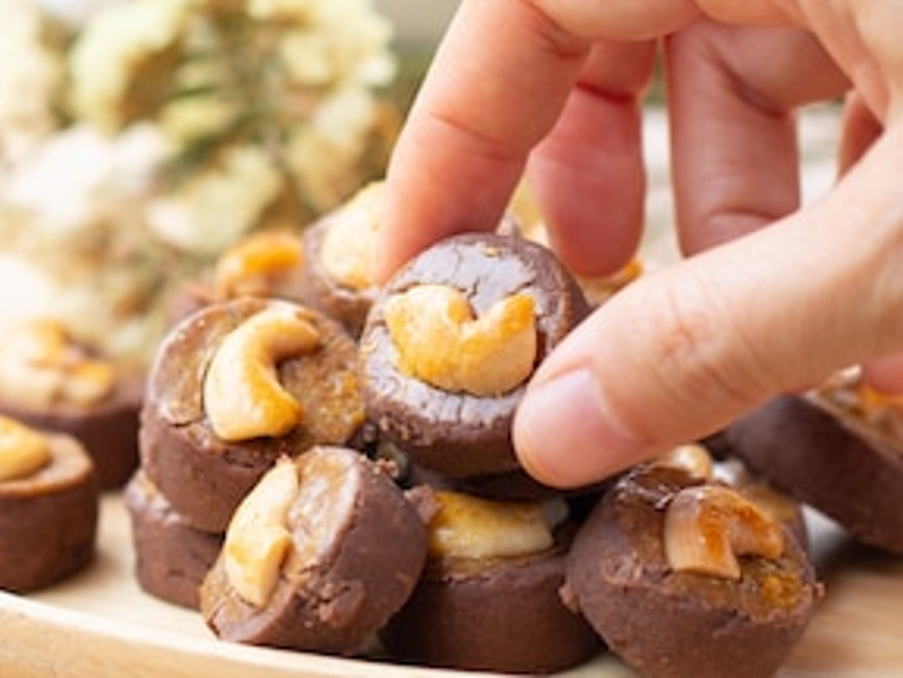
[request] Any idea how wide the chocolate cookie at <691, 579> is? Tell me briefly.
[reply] Just about 31mm.
